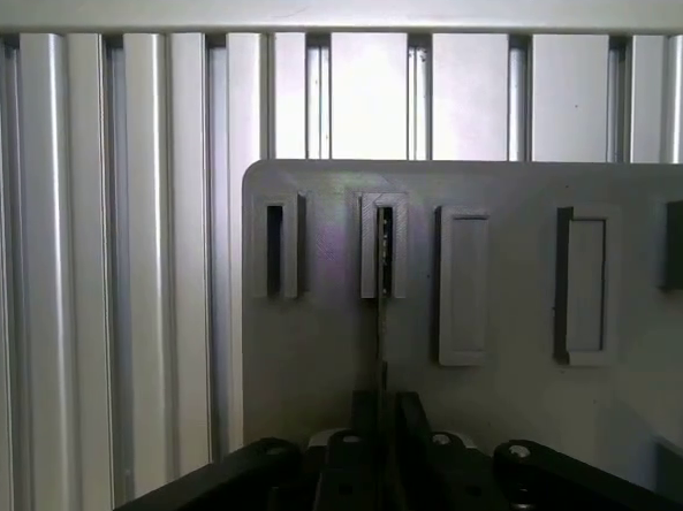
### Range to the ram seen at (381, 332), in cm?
16.5 cm

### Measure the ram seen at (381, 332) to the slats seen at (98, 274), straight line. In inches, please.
4.5 in

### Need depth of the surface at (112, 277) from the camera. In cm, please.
18.3 cm

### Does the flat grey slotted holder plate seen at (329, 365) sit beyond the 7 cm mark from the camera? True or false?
true

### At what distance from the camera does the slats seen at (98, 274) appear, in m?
0.181 m

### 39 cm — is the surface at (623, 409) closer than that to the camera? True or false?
true

